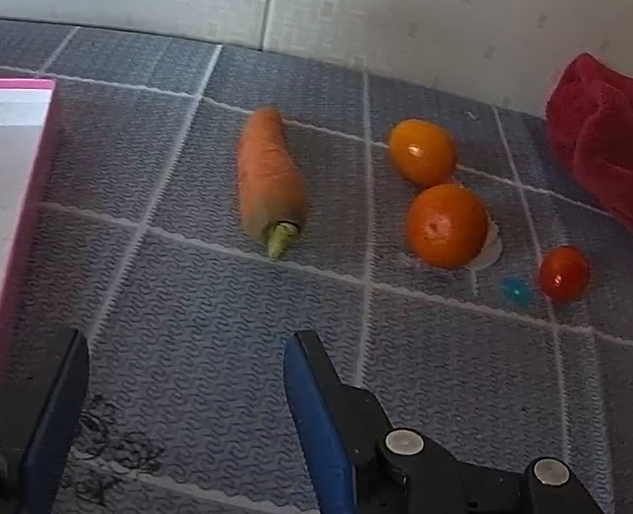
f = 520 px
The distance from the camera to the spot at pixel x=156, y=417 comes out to 7 inches.
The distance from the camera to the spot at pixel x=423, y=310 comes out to 9 inches.
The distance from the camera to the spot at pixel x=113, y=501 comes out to 6 inches.
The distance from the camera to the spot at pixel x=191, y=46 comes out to 13 inches.
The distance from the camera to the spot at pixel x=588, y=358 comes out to 9 inches.
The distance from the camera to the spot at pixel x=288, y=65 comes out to 13 inches.
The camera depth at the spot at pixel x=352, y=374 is 8 inches.
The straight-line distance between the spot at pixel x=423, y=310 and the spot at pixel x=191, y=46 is 9 inches.
